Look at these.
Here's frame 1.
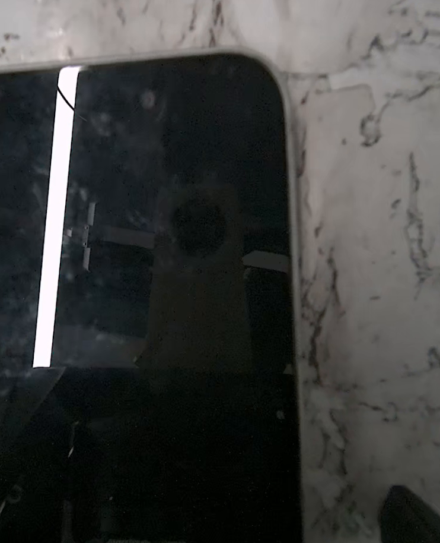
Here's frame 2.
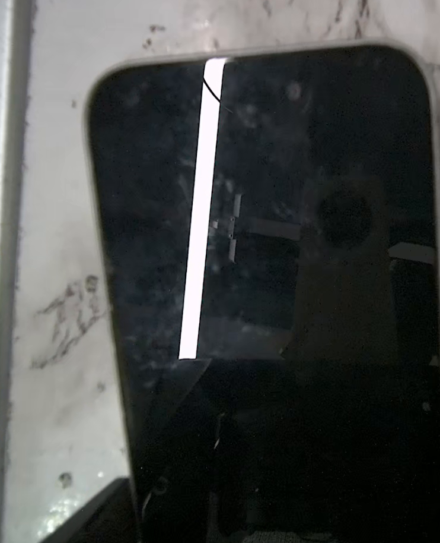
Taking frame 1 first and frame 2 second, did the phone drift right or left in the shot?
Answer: right
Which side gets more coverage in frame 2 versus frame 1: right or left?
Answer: left
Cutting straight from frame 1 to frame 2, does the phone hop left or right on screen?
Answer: right
